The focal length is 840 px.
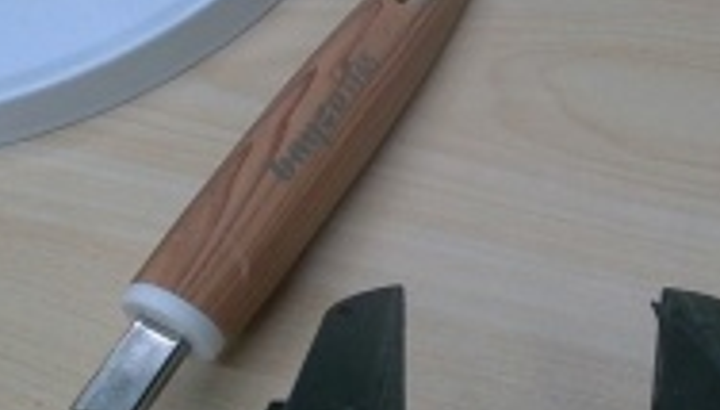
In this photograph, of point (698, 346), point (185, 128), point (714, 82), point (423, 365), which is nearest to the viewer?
point (698, 346)

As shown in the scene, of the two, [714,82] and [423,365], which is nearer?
[423,365]

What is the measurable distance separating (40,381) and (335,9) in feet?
0.388

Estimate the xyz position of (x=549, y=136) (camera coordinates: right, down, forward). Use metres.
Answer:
(0.043, -0.015, 0.185)

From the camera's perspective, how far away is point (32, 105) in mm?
218

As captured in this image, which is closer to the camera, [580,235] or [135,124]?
[580,235]

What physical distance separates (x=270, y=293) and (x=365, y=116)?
4.4 cm

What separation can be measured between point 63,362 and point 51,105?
7.2 centimetres

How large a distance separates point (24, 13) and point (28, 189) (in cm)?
5.6

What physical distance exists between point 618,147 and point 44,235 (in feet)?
0.432

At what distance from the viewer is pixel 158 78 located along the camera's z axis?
0.736 ft

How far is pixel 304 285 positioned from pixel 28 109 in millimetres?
91

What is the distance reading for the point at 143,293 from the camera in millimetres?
154

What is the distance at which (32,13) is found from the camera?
0.788 feet

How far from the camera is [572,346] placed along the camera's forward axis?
0.151 meters

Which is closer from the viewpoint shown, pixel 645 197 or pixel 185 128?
pixel 645 197

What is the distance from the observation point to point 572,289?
15.9cm

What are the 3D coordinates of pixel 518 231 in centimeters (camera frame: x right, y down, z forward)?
(3.3, 0.6, 17.0)

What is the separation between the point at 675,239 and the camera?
161 millimetres

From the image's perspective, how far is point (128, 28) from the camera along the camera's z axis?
22.5cm

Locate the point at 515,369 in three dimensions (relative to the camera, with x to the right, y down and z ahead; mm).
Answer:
(29, 31, 151)

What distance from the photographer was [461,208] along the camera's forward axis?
17.8 cm

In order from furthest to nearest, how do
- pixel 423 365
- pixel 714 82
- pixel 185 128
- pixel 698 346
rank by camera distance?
pixel 185 128 → pixel 714 82 → pixel 423 365 → pixel 698 346
